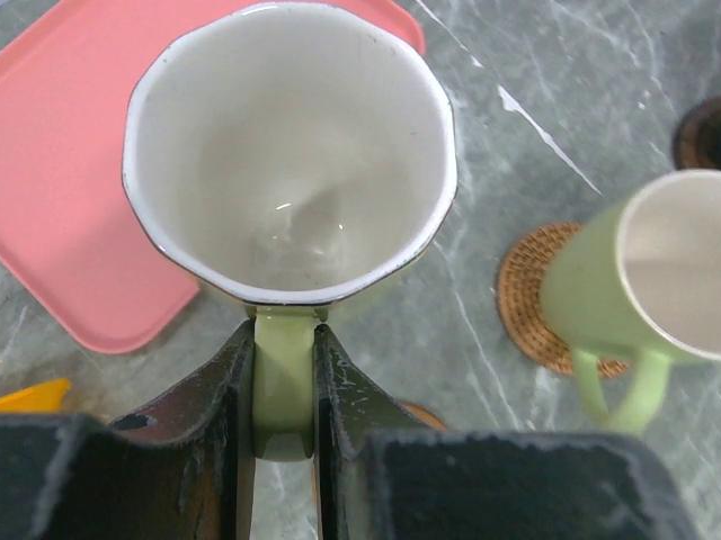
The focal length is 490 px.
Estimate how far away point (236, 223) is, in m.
0.17
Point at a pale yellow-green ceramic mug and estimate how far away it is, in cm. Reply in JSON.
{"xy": [288, 163], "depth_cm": 16.8}
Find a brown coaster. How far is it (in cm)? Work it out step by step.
Position in the image: (531, 253)
Edges: (532, 359), (539, 227)
Size in the image = √((539 - 532)² + (359 - 227)²) = 132 px
Physical size ≈ 8.4 cm
Distance = focal length × physical size / size in the image = 490 × 8.4 / 132 = 31.2 cm
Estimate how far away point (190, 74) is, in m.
0.13
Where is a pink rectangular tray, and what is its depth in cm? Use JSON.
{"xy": [17, 141], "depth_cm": 32.8}
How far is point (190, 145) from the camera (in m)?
0.14
